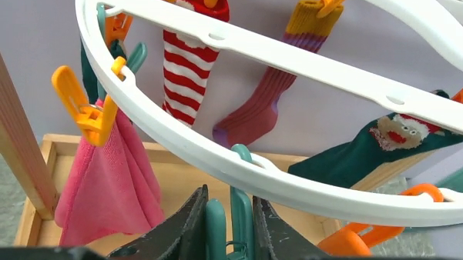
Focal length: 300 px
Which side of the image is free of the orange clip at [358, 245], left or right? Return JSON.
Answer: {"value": "left"}
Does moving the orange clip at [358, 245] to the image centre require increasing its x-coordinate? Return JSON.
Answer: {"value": "no"}
